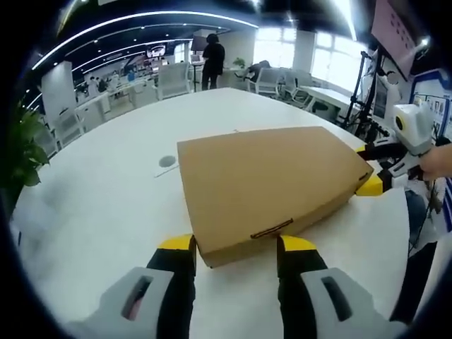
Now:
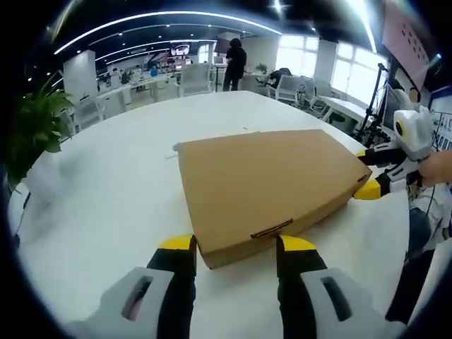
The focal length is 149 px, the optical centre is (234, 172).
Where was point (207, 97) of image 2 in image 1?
[187, 97]
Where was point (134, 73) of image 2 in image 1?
[111, 80]
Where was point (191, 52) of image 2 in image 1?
[167, 53]
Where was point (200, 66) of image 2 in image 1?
[178, 66]
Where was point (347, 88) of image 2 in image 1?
[327, 76]
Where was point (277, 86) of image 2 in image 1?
[256, 79]
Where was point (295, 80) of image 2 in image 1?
[275, 72]
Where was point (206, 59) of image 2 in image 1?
[183, 58]
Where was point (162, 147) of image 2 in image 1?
[147, 163]
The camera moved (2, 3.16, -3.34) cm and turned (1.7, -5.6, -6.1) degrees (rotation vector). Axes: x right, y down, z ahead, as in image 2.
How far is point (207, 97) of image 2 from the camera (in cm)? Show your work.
Match in image 1: (187, 97)
Lens distortion: too large to triangulate
Depth ≈ 79.4 cm
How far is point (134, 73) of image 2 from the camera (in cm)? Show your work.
Match in image 1: (111, 80)
Lens distortion: too large to triangulate
Depth ≈ 333.5 cm
